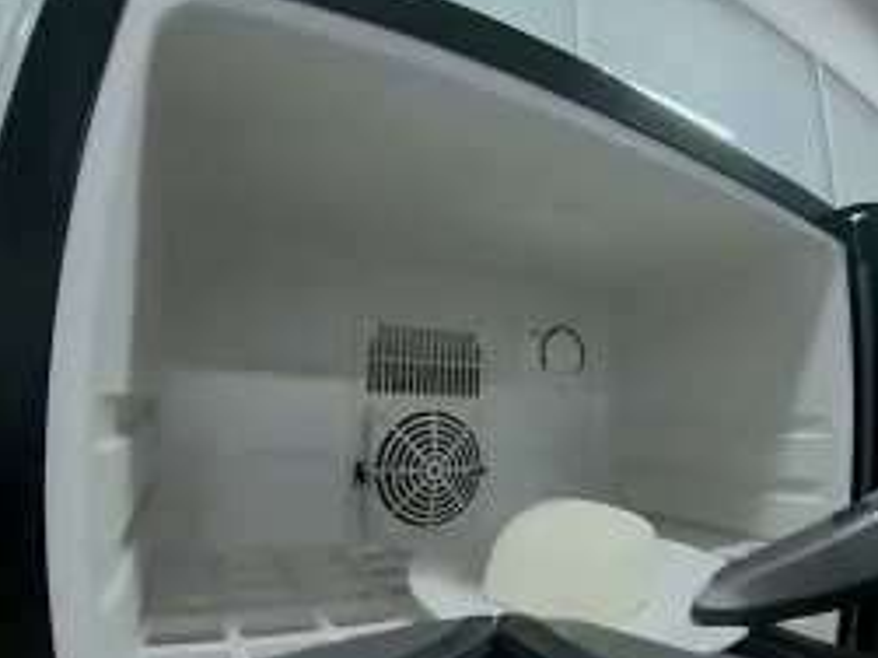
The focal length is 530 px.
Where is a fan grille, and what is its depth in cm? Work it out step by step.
Location: (432, 467)
Opposite edges: (402, 518), (452, 418)
Apparent size = sqrt((452 - 402)^2 + (518 - 418)^2) = 112 px
Actual size: about 7.5 cm
Distance = focal length * actual size / apparent size = 530 * 7.5 / 112 = 35.5 cm
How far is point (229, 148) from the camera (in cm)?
16.8
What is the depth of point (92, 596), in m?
0.10
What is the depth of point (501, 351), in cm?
38.8
